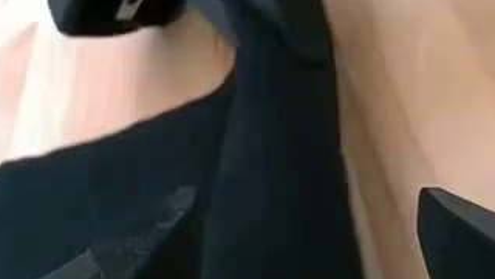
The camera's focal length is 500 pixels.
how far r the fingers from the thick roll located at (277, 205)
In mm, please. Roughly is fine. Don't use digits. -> Forty-two millimetres
